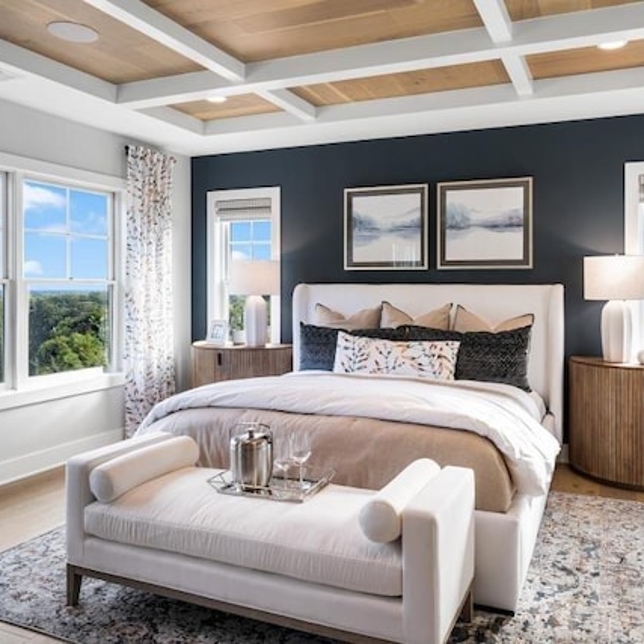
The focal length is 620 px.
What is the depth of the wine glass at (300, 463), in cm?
271.9
